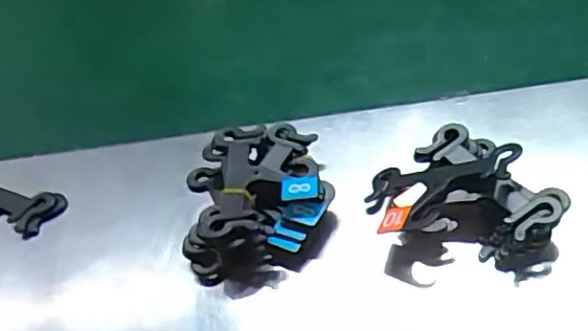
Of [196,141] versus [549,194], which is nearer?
[549,194]

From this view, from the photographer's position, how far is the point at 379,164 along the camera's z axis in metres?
0.457

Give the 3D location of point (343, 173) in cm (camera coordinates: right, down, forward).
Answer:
(3.8, 0.7, 46.2)

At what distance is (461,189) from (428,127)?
0.289 feet

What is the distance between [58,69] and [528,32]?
1.307m

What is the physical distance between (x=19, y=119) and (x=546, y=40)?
148.0 cm

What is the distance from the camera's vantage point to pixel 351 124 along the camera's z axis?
0.472 m

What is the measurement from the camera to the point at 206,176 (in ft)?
1.512

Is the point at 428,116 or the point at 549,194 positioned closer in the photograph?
the point at 549,194

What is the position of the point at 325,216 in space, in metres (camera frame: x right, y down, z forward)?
(0.023, 0.035, 0.418)

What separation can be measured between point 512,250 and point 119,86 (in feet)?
4.466

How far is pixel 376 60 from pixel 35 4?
1.111m

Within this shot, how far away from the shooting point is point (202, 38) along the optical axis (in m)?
1.388

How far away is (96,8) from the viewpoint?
1.521 meters

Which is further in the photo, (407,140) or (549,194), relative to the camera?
(407,140)

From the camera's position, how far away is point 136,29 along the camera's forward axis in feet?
4.930

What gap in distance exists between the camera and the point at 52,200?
0.477 metres

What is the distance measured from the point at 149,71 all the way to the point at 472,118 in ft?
4.044

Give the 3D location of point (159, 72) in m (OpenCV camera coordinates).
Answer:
(-0.301, -0.208, 1.507)

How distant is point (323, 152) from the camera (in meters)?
0.462

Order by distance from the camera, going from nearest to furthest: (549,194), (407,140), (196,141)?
(549,194), (407,140), (196,141)

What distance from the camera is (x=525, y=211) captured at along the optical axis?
1.176ft

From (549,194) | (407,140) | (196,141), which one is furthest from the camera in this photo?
(196,141)
